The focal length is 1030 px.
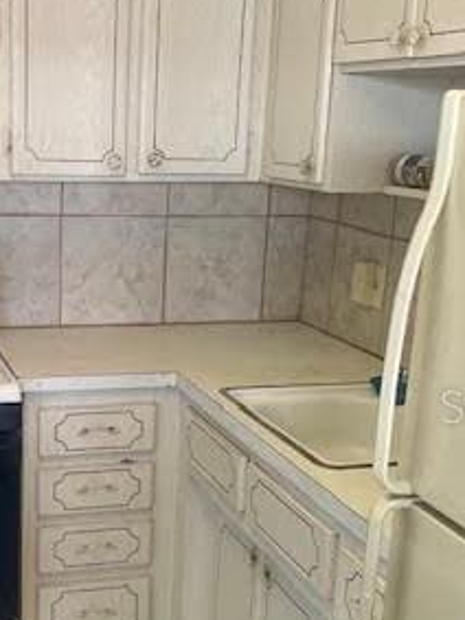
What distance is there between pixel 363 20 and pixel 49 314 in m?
1.24

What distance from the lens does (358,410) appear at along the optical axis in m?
2.58

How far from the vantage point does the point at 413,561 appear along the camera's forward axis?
1452mm

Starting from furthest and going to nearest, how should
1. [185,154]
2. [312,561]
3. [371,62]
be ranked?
1. [185,154]
2. [371,62]
3. [312,561]

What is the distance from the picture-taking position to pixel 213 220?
126 inches

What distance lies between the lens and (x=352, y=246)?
9.99 ft

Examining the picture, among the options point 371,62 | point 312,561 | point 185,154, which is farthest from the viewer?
point 185,154

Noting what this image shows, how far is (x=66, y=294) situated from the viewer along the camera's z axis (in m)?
3.07

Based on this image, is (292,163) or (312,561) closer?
(312,561)

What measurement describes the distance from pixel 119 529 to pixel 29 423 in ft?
1.30

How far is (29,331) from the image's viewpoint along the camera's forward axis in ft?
9.83

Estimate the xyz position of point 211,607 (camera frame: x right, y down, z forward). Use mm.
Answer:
(-54, 792, 2701)

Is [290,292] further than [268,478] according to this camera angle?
Yes

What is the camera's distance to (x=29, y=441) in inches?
100

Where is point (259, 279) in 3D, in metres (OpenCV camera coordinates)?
(0.08, -0.09, 3.29)

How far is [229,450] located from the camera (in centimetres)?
240

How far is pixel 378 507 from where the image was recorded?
1466 millimetres

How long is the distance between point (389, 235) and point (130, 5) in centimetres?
91

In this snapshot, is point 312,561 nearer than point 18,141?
Yes

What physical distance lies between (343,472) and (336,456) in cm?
52

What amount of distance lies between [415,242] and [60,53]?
5.12ft

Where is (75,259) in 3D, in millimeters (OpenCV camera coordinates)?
(-465, -149, 3059)

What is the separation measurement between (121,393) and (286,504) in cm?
67
